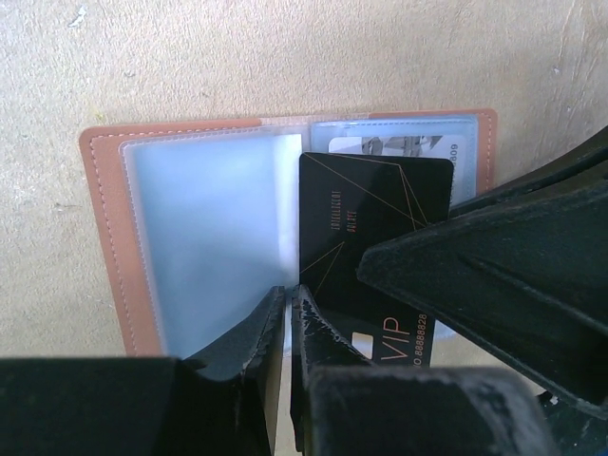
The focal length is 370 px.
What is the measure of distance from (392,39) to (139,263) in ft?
0.420

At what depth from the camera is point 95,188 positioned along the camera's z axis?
4.96 inches

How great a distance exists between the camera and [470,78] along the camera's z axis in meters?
0.154

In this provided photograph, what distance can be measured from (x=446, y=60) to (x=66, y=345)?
185 millimetres

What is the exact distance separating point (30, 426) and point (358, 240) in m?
0.116

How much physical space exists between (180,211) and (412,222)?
82 mm

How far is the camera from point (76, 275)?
0.131 m

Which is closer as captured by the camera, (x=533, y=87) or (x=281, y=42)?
(x=281, y=42)

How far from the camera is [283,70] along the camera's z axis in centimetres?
13.4

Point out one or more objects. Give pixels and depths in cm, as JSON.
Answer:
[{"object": "black VIP card", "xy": [370, 203], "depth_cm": 13.2}, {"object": "pale printed card", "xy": [394, 144], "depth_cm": 14.5}, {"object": "card holder", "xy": [105, 238], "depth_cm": 13.1}]

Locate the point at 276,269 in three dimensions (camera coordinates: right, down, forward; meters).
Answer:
(-0.013, 0.015, 0.147)

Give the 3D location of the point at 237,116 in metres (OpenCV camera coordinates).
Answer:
(-0.026, -0.041, 0.133)

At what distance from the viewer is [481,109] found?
159 millimetres

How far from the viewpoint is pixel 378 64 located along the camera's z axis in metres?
0.142

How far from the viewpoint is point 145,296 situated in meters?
0.138

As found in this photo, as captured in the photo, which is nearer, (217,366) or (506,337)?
(217,366)

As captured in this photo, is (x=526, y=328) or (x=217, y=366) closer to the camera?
(x=217, y=366)

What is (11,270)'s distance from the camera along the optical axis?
12.5 cm
